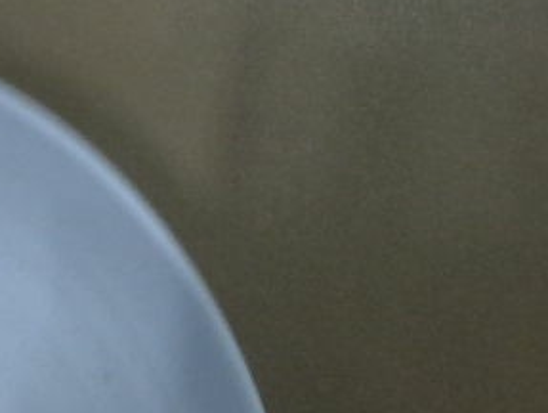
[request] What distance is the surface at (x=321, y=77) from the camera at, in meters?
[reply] 0.202 m
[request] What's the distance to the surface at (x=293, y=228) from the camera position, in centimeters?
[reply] 19.6 cm
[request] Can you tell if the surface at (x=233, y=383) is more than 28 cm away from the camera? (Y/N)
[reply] N
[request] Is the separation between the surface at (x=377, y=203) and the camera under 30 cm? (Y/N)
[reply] Y
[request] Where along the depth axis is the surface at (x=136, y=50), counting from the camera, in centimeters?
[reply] 20.4 cm
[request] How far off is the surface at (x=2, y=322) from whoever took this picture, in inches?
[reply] 7.5 in
